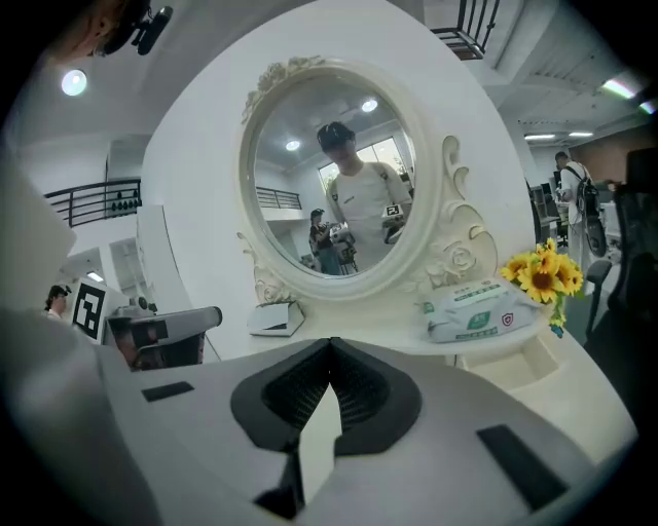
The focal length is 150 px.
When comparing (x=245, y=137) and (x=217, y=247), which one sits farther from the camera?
(x=217, y=247)

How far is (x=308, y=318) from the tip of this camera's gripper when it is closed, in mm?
353

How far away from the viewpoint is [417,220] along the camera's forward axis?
259 mm

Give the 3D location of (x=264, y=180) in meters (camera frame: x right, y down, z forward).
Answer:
(-0.200, -0.250, 0.417)

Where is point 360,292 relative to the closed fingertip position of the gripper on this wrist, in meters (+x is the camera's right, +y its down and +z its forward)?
(0.073, 0.013, 0.236)

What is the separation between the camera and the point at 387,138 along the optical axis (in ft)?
0.882

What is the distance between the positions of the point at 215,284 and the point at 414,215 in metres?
0.840

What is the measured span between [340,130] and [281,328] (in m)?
0.503

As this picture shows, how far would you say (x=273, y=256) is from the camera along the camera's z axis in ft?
1.443

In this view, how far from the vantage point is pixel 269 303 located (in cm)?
42.4

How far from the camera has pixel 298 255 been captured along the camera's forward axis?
431 mm

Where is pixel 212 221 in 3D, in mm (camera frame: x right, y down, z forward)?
(-486, -170, 538)

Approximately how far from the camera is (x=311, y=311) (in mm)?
433

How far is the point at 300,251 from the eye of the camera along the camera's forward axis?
1.397 ft

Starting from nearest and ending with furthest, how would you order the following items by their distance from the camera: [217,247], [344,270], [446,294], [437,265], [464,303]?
[464,303] → [446,294] → [437,265] → [344,270] → [217,247]

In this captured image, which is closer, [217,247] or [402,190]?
[402,190]

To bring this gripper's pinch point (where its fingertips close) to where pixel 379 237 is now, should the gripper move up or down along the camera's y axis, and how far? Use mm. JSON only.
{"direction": "up", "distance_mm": 109}

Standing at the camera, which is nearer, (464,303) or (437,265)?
(464,303)

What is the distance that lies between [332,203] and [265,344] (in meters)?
0.400

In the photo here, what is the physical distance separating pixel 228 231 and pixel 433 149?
62.5 cm

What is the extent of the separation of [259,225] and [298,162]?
21.5cm

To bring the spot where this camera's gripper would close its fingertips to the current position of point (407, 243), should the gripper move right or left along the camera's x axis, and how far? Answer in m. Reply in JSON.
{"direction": "right", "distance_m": 0.152}

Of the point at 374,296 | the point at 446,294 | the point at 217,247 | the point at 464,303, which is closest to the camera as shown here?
the point at 464,303

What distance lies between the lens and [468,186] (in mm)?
216

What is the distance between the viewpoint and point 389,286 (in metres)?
0.317

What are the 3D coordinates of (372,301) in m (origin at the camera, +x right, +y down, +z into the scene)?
(0.097, 0.090, 0.349)

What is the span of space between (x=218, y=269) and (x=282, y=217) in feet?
1.409
